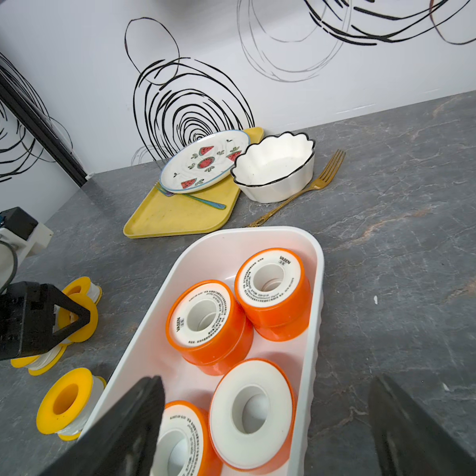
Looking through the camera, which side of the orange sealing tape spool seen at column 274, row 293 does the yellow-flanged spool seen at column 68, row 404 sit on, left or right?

Left.

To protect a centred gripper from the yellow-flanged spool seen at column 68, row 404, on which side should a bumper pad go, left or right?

Left.

